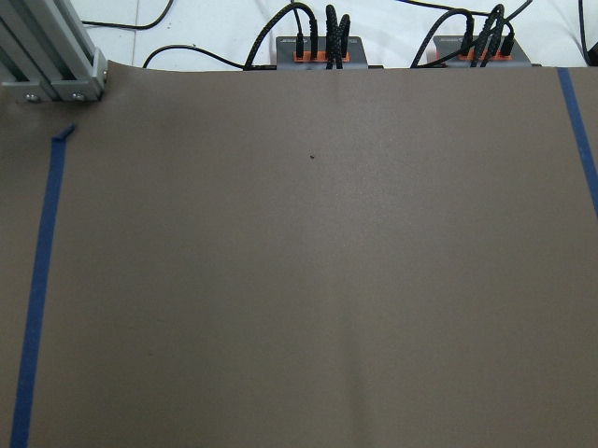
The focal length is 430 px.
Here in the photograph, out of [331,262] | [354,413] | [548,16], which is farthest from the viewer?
[548,16]

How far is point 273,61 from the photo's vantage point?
0.466 meters

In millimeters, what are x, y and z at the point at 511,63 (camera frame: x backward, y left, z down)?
(-457, -224, -168)

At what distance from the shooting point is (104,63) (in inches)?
13.04

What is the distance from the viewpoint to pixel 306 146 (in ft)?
1.089

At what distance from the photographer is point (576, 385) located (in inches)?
11.12

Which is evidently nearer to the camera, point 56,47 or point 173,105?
point 56,47

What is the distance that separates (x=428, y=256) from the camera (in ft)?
1.008

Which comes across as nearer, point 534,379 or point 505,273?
point 534,379

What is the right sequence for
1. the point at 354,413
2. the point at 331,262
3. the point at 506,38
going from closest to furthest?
the point at 354,413 → the point at 331,262 → the point at 506,38

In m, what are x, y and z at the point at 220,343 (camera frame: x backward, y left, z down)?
(-0.279, 0.052, 0.078)

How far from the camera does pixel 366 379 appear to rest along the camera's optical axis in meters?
0.276

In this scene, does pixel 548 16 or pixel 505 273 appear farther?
pixel 548 16

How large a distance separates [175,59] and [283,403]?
37.6cm

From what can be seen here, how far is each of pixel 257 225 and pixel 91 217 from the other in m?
0.116

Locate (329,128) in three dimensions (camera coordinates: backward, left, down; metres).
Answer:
(-0.338, -0.023, -0.074)

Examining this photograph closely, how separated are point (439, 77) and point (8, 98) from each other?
34.2cm

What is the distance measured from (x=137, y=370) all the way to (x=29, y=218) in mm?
132

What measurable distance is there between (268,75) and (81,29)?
13.8cm

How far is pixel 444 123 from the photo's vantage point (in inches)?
13.60

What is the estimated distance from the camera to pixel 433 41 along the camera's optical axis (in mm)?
484

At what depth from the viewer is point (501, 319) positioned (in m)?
0.295

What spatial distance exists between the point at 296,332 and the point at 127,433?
0.117m
